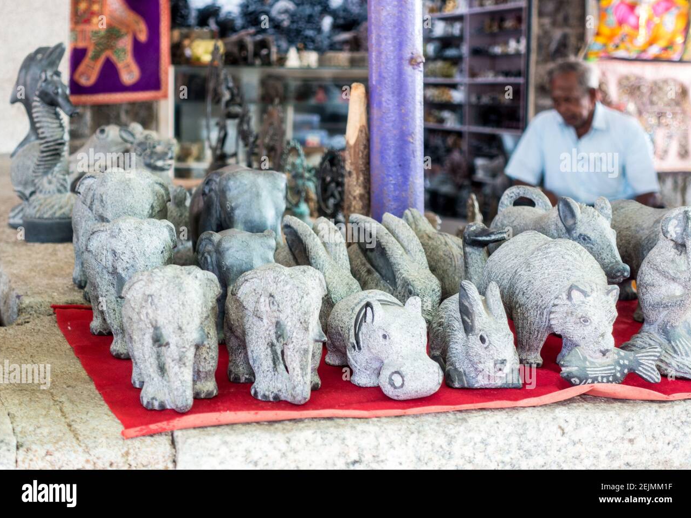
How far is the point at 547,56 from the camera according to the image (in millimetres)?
5900

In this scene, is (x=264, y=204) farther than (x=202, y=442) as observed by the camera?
Yes

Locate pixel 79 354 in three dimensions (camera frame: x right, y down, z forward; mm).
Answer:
(-706, 254, 2064)

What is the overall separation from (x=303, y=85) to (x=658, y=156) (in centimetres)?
270

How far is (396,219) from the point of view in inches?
89.6

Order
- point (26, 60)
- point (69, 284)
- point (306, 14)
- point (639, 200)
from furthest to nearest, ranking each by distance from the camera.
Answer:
point (306, 14)
point (639, 200)
point (26, 60)
point (69, 284)

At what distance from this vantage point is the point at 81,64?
18.5 feet

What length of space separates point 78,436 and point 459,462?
80 centimetres

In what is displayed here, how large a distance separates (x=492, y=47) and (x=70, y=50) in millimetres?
4436

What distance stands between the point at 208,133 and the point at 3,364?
3120mm

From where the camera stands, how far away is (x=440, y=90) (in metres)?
8.76

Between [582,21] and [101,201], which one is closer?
[101,201]

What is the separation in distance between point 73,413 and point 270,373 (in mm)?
428

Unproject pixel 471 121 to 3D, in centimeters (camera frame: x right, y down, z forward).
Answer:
(137, -149, 840)

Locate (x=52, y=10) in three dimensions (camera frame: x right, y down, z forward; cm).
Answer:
(-170, -145, 451)

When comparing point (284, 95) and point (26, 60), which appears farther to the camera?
point (284, 95)

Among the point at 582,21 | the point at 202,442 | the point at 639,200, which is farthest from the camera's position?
the point at 582,21

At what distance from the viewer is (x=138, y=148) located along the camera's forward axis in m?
3.12

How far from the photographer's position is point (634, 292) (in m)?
2.73

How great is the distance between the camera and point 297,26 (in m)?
7.24

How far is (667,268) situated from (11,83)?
4264mm

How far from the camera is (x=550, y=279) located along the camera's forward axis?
186 cm

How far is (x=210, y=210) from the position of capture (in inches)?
92.1
